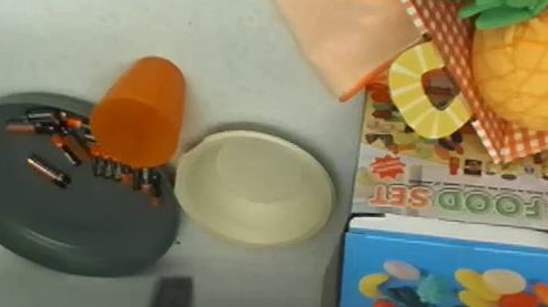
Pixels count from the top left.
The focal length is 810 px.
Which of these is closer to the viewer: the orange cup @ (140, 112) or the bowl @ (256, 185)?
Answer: Pretty sure it's the orange cup.
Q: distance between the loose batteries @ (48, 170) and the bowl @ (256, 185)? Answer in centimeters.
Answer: 22.0 cm or so.
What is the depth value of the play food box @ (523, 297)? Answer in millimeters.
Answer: It's roughly 613 mm from the lens.
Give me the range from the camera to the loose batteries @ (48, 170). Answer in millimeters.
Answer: I'd estimate 850 mm.
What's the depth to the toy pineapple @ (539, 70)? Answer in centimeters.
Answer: The camera is 54.6 cm from the toy pineapple @ (539, 70).
